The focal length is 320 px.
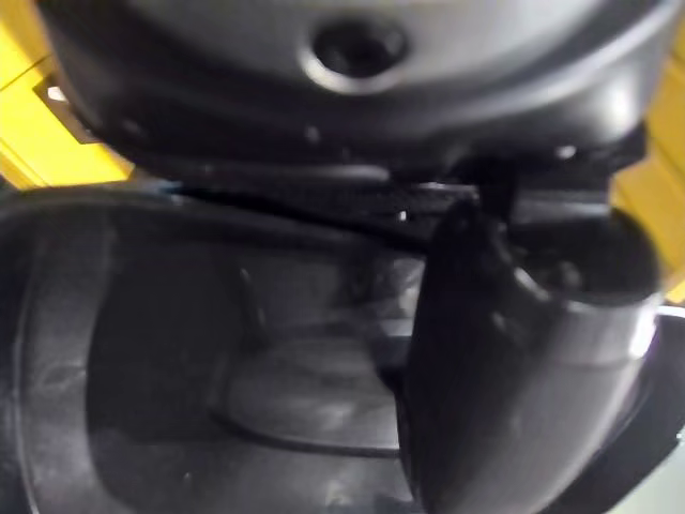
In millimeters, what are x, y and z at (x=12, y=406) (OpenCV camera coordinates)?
(-98, 38, 88)

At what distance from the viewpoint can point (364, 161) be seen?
0.05 metres

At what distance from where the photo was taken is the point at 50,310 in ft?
0.32

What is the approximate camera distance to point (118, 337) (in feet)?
0.34

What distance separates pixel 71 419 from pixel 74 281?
43 mm

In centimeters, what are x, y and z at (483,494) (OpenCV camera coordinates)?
(2.6, 4.6, 6.6)

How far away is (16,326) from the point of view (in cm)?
8.9

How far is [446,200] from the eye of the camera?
0.231 ft

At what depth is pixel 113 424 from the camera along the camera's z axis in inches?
4.07

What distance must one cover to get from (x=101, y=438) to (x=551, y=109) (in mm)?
142

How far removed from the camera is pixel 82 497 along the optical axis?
0.10 metres

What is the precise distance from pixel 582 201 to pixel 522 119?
0.56 inches

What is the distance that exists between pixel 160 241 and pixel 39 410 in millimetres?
61

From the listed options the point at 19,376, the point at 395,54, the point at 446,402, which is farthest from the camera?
the point at 19,376

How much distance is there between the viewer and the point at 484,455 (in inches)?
2.43

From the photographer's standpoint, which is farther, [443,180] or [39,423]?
[39,423]

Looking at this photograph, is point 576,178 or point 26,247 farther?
point 26,247

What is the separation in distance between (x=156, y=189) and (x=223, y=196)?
0.059ft

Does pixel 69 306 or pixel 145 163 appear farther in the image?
pixel 69 306

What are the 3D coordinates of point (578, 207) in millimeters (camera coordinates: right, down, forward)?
(31, -9, 45)

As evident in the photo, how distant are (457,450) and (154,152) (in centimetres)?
8.1

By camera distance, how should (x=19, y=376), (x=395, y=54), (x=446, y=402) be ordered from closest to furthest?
(x=395, y=54)
(x=446, y=402)
(x=19, y=376)

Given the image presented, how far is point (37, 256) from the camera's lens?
8.8 cm
